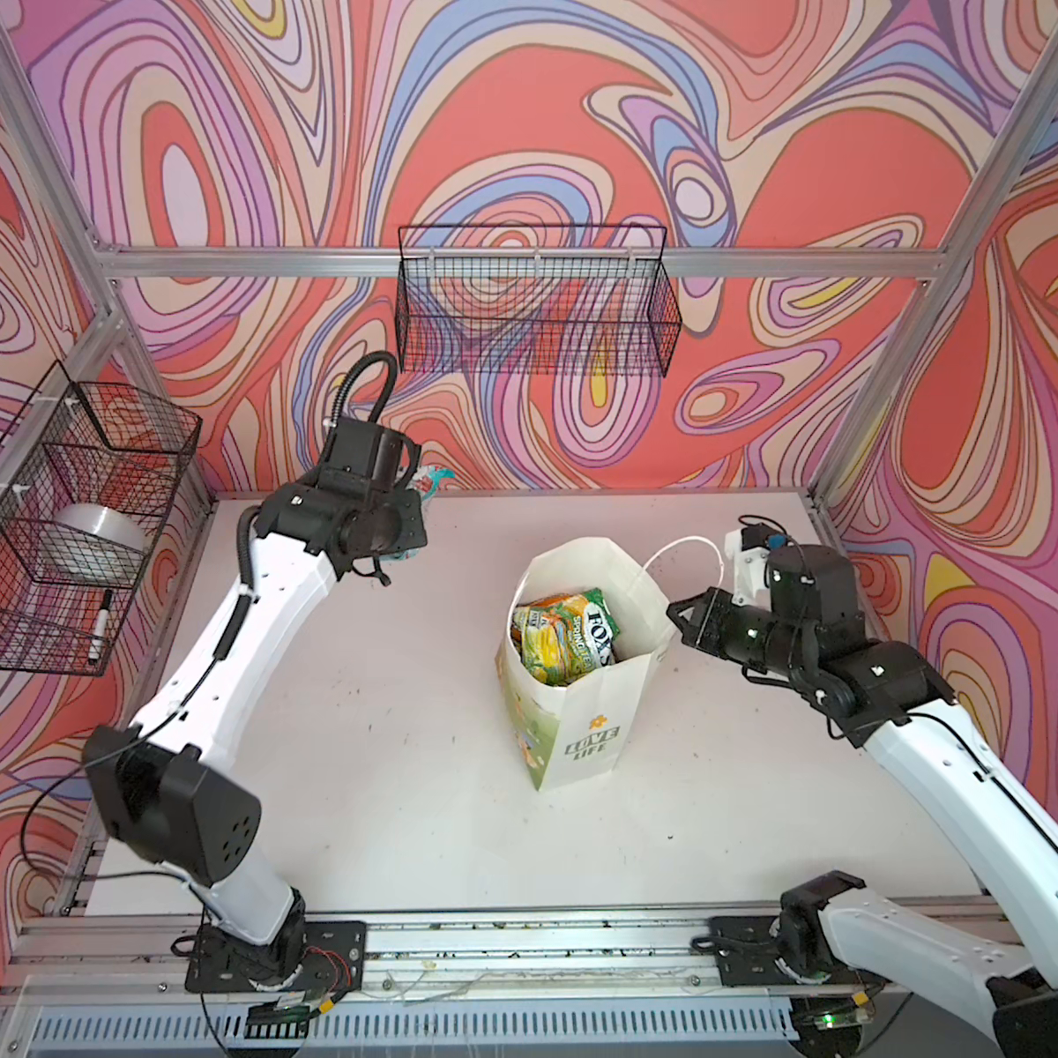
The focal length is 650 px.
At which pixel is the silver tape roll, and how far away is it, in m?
(104, 526), 0.746 m
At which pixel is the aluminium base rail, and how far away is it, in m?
(74, 978), 0.735 m
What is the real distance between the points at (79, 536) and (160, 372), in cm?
46.4
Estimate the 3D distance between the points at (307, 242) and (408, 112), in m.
0.222
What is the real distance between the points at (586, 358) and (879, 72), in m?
0.494
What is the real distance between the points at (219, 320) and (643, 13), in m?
0.698
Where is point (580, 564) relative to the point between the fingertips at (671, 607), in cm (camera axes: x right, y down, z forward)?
-9.8, -5.1, 6.3
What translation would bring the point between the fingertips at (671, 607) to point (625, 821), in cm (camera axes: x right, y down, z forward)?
-3.5, 28.9, 8.9
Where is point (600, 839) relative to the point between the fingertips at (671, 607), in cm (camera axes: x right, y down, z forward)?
-7.0, 30.8, 7.5
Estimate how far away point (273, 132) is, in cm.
82.4
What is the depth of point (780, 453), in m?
1.228
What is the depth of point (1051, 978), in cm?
41.0
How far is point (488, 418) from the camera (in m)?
1.157
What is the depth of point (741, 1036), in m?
0.708
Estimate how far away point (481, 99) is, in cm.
80.1
